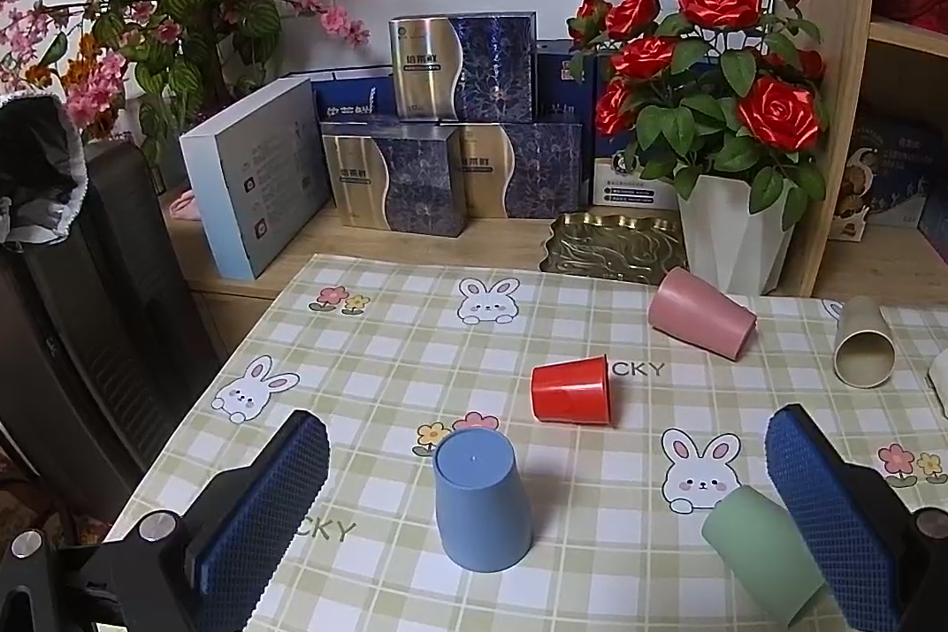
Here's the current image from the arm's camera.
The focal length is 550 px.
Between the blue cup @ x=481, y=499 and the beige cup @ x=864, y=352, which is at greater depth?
The beige cup sits farther back.
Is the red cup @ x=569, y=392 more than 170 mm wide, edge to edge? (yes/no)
No.
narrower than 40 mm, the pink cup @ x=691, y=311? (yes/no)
No.
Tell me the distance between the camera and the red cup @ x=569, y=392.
It's 458 mm away.
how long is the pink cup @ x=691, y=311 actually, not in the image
It's about 107 mm long.
